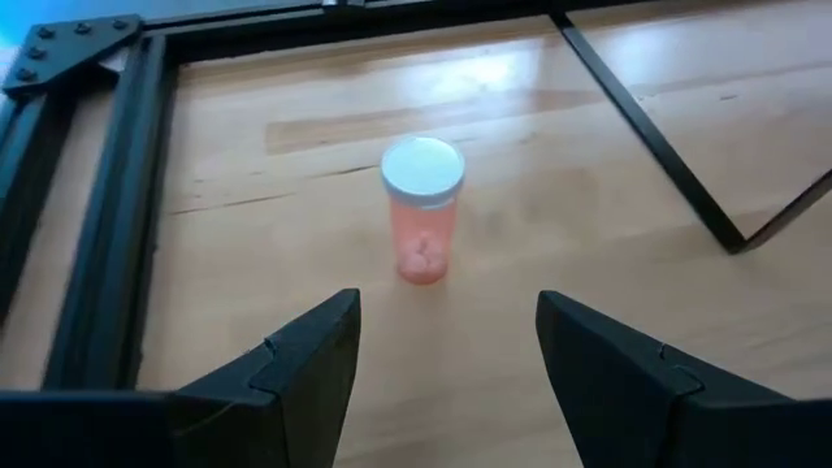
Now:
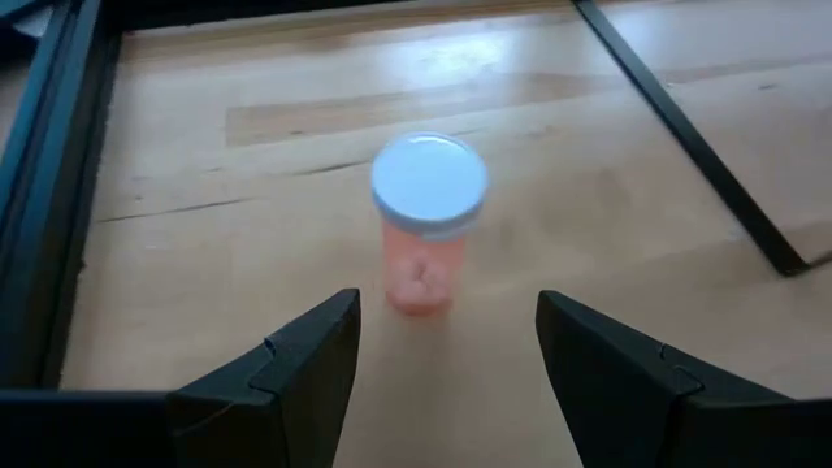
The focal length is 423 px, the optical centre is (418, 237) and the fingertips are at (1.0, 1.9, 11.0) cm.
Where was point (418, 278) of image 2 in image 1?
[420, 252]
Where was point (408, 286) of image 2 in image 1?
[412, 258]
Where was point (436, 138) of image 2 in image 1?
[432, 139]
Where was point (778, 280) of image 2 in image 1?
[725, 257]
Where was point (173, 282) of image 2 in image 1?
[228, 260]
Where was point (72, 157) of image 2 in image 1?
[148, 164]
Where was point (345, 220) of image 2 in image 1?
[363, 210]
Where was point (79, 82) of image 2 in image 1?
[152, 106]
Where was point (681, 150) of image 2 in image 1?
[648, 152]
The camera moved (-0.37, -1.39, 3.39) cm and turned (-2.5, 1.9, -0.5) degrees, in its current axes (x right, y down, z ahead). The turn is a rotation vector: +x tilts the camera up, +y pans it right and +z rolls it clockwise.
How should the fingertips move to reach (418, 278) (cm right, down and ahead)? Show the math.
In image 1: (420, 252)
Lens distortion: small
Without the rotation = (420, 252) rotated by (2.5, -1.9, 0.5) degrees = (406, 233)
Disparity in y = 233 - 278 = -45 px
Pixels from centre = 233 - 237 = -4 px
Depth = (focal length × move down - pixels from centre × move ahead) / disparity = (423 × (-1.39) - (-4) × 3.39) / (-45) = (-587.97 - (-13.56)) / (-45) = -574.41 / (-45) = 12.8 cm
Right of the camera = (x - centre x) × depth / focal length = (418 - 418) × 12.8 / 423 = 0.0 cm
Down from the camera = (y - centre y) × depth / focal length = (278 - 237) × 12.8 / 423 = 1.2 cm
Offset = (right, down, depth) - fingertips = (0.0, 1.2, 12.8) - (1.0, 1.9, 11.0) = (-1.0, -0.7, 1.8) cm
Between the fingers? no
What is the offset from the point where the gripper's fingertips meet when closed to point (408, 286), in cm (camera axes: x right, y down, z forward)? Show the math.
In image 1: (412, 258)
Lens distortion: small
Without the rotation = (412, 258) rotated by (2.5, -1.9, 0.5) degrees = (398, 239)
Disparity in y = 239 - 286 = -47 px
Pixels from centre = 239 - 237 = 2 px
Depth = (focal length × move down - pixels from centre × move ahead) / disparity = (423 × (-1.39) - 2 × 3.39) / (-47) = (-587.97 - 6.78) / (-47) = -594.75 / (-47) = 12.7 cm
Right of the camera = (x - centre x) × depth / focal length = (408 - 418) × 12.7 / 423 = -0.3 cm
Down from the camera = (y - centre y) × depth / focal length = (286 - 237) × 12.7 / 423 = 1.5 cm
Offset = (right, down, depth) - fingertips = (-0.3, 1.5, 12.7) - (1.0, 1.9, 11.0) = (-1.3, -0.4, 1.7) cm
Between the fingers? no
